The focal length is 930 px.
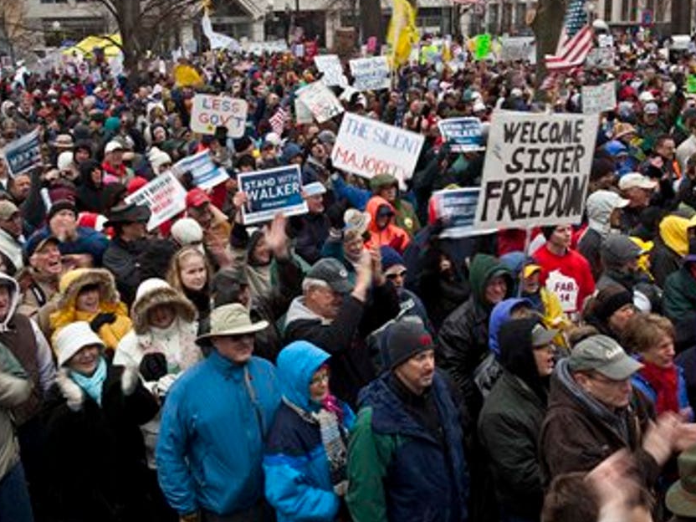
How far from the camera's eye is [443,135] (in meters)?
11.2

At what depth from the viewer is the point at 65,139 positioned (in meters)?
12.9

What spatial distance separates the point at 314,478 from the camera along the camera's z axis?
14.0 feet

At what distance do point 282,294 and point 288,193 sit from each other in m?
1.78

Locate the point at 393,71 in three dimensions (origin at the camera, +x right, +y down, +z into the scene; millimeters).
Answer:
(940, -3910, 19235)

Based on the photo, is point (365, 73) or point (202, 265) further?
point (365, 73)

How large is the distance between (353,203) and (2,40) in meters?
57.0

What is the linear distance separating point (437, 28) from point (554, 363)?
72.3 metres

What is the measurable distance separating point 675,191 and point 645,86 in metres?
10.9

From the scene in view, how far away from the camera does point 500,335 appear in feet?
14.7

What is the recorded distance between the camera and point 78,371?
4.78m

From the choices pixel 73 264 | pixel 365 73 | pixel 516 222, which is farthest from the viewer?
pixel 365 73

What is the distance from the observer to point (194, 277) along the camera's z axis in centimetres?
587

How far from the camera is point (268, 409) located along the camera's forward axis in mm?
4338

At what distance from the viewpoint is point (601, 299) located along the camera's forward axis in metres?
5.48

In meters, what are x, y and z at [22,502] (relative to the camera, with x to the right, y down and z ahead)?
(-1.67, 1.23, 4.77)

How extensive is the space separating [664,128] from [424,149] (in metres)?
4.45

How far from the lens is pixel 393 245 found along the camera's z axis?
792 cm

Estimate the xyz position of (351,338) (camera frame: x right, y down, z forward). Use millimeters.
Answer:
(21, 431, 5205)

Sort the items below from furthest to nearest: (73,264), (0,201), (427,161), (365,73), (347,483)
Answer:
(365,73) > (427,161) > (0,201) > (73,264) > (347,483)

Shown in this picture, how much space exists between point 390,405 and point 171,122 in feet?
43.5

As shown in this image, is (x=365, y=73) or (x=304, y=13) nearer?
(x=365, y=73)
